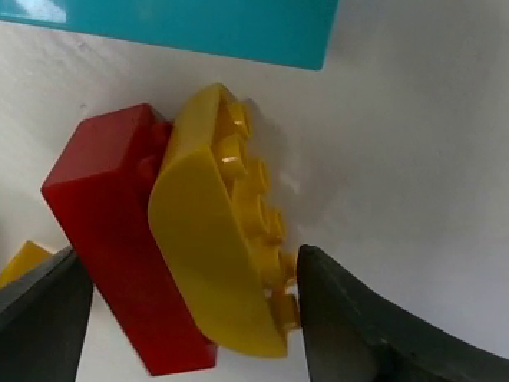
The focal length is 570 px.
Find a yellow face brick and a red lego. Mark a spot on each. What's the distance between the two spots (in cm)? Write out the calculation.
Yellow face brick: pixel (220, 236), depth ≈ 11.8 cm
Red lego: pixel (98, 185), depth ≈ 11.7 cm
Gap across the image ≈ 2.7 cm
Depth gap = 11.8 - 11.7 = 0.1 cm
Total distance = sqrt(gap across the image^2 + depth gap^2) = sqrt(2.7^2 + 0.1^2) = 2.7 cm
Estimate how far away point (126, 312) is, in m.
0.136
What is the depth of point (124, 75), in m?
0.136
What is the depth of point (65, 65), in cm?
13.6
